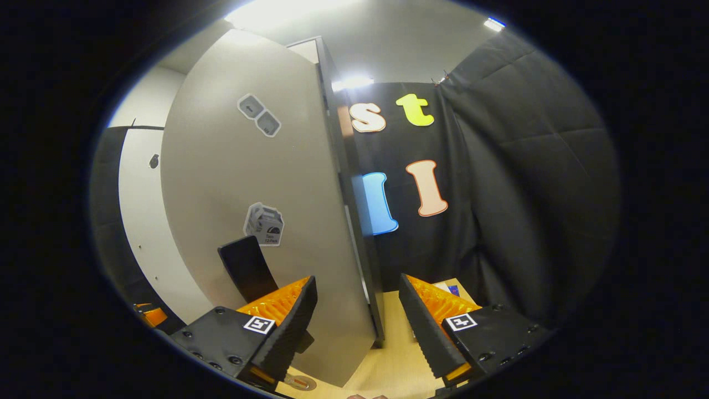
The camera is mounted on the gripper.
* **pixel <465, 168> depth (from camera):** 848 mm.
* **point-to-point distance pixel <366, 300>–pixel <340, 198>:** 262 mm.
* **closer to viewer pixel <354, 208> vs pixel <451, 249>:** Pixel <354, 208>.
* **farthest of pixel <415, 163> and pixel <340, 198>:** Pixel <415, 163>.
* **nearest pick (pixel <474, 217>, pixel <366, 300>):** Pixel <366, 300>.
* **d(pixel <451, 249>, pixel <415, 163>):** 573 mm.
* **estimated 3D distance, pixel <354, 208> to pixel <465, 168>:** 866 mm.
